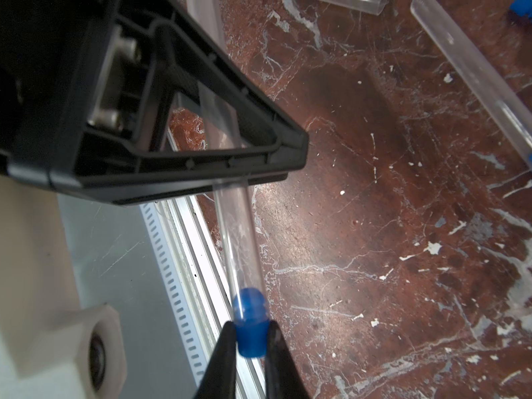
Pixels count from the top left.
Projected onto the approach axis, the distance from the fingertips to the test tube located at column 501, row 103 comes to 0.109 meters.
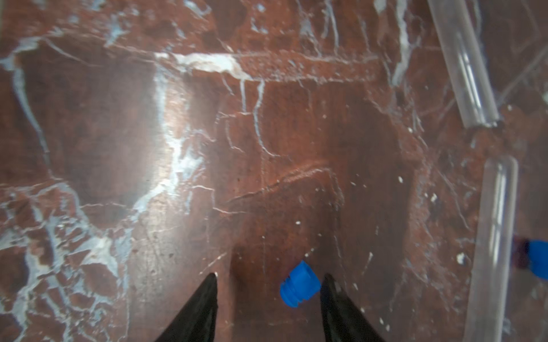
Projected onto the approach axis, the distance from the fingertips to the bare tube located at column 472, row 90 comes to 0.065 meters.
